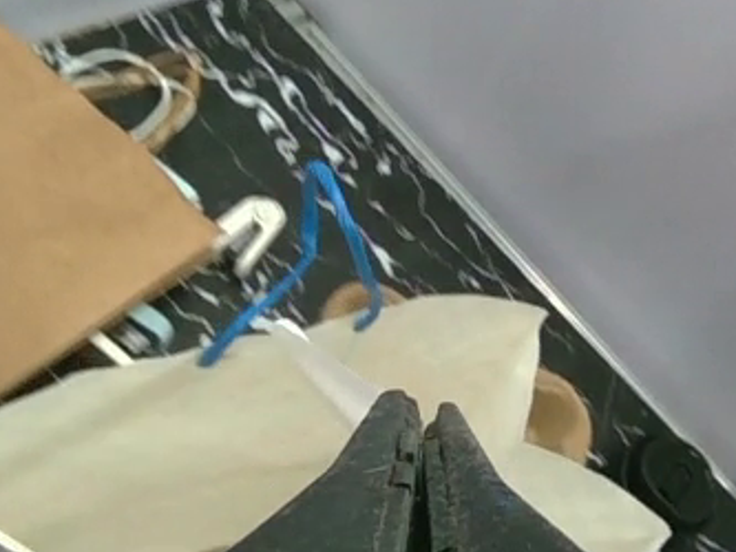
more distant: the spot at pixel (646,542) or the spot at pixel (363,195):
the spot at pixel (363,195)
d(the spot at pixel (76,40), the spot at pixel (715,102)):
50.9 cm
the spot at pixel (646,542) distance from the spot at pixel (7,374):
37.4 cm
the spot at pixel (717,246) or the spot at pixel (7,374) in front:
the spot at pixel (7,374)
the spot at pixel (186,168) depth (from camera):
76.4 cm
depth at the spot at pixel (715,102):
71.6 cm
